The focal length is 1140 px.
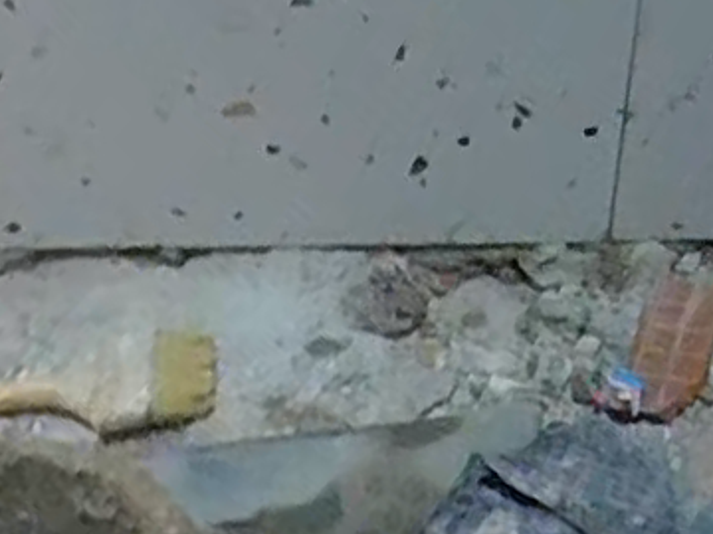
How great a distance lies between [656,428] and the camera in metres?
0.845

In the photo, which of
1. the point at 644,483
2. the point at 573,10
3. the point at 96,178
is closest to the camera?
the point at 644,483

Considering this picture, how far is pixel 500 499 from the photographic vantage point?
71.6 cm

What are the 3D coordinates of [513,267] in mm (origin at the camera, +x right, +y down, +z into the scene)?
(139, 1, 996)

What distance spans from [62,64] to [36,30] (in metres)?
0.032

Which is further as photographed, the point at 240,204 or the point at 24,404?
the point at 240,204

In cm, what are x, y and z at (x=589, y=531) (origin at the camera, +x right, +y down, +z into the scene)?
(14.0, 16.0, 67.7)

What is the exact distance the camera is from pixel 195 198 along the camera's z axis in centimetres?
97.4

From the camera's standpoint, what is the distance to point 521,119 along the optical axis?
0.919 meters

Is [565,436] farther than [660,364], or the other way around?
[660,364]

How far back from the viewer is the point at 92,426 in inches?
33.46

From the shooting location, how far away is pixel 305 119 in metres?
0.921

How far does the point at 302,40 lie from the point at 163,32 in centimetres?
10.3

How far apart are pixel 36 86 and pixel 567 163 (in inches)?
16.80

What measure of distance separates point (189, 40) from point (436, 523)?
412mm

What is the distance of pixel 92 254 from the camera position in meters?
1.014

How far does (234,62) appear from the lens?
0.892 m

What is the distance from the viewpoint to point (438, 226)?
980 millimetres

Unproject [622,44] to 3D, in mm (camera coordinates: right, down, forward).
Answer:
(211, -177, 883)

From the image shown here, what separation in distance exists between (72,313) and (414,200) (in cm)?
31.2

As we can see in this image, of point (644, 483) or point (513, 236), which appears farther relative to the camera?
point (513, 236)

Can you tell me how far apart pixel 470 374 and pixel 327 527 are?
7.79 inches

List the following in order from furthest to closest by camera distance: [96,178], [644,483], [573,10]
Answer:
1. [96,178]
2. [573,10]
3. [644,483]
